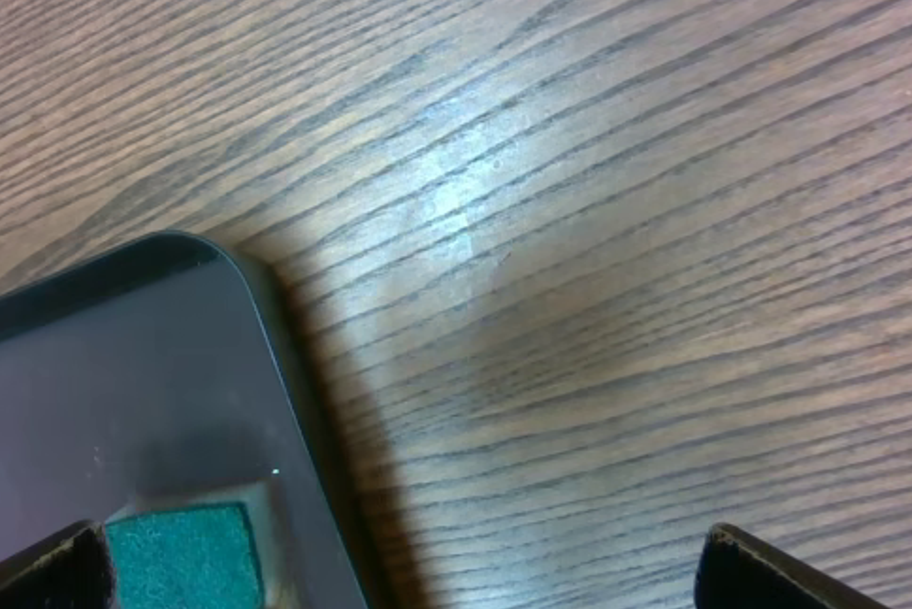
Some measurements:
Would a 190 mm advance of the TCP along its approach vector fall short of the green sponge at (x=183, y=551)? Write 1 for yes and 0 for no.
0

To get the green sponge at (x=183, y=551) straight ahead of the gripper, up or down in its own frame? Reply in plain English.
For pointing at the green sponge at (x=183, y=551), the required vertical shift in the gripper's frame is down.

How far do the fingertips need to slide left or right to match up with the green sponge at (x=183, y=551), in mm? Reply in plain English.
The TCP must translate sideways to align with the green sponge at (x=183, y=551), by 74 mm to the left.

